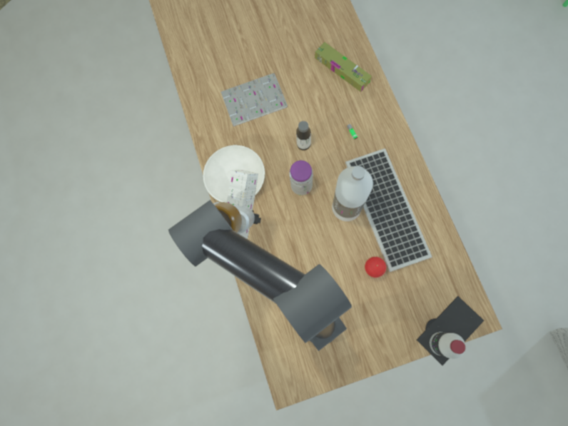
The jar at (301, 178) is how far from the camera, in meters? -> 1.17
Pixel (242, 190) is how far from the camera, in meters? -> 0.91
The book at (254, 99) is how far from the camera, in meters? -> 1.37
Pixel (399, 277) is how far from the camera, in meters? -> 1.22
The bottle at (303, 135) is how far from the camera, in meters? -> 1.24
